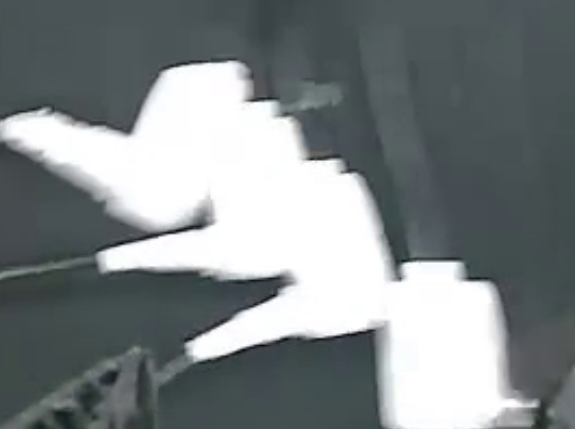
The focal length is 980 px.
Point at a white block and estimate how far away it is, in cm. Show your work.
Position in the image: (441, 343)
Edge pixels: (376, 346), (506, 346)
Size in the image = 506 − 376 = 130 px
Actual size ≈ 4.5 cm
Depth = focal length × actual size ÷ size in the image = 980 × 4.5 ÷ 130 = 33.9 cm
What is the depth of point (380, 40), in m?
0.340
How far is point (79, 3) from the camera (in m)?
0.325
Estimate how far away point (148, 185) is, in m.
0.319
